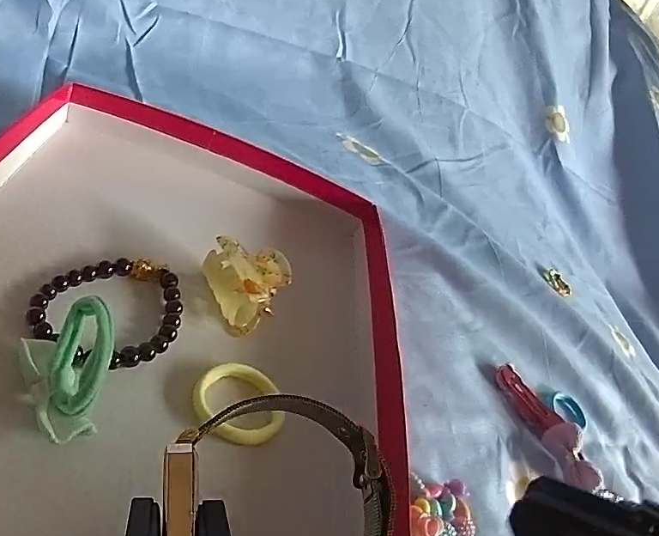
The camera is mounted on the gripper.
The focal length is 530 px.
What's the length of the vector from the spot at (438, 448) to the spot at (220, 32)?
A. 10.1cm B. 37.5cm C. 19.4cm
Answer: B
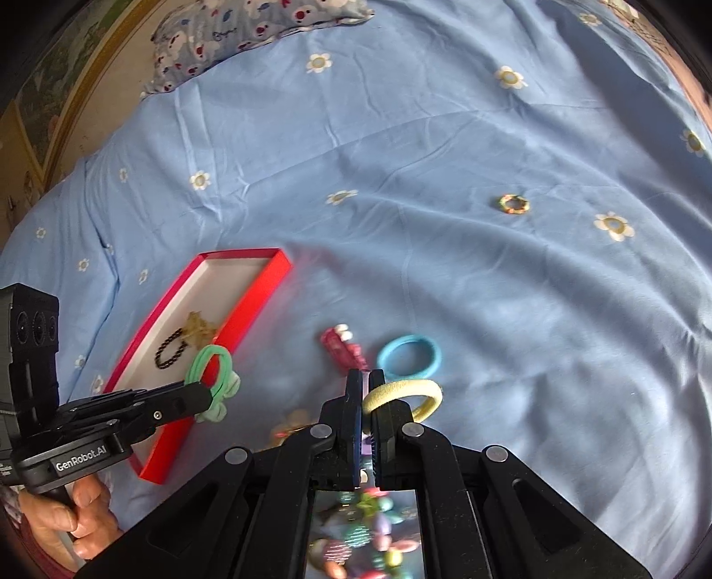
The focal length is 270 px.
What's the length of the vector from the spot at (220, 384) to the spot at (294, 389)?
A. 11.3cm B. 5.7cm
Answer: B
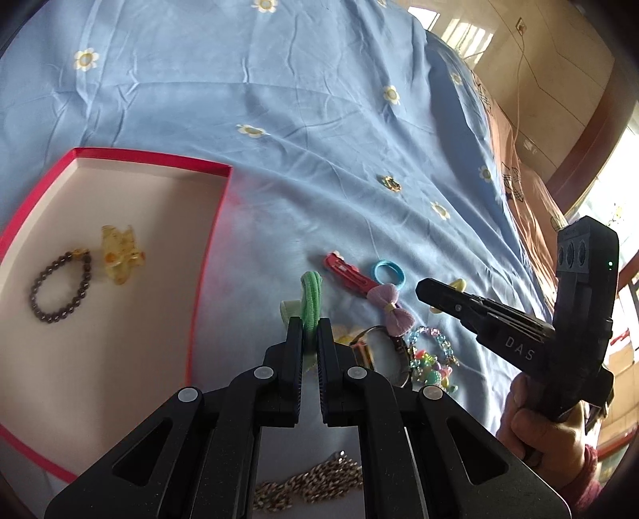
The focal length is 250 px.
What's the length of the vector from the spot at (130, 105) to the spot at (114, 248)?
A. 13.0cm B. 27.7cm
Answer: B
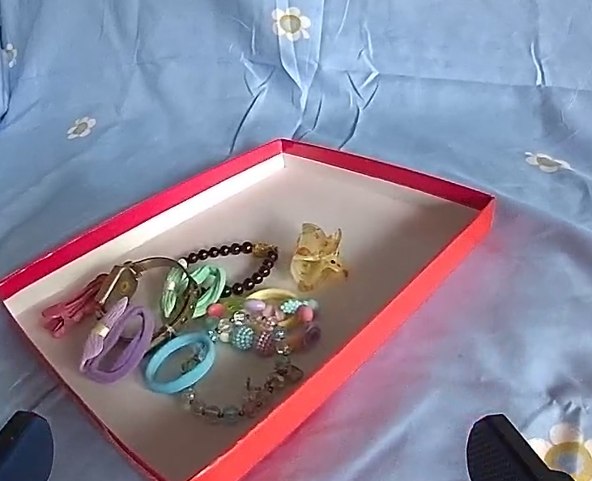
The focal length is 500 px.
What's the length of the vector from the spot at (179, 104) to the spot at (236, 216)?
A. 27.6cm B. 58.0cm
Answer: A
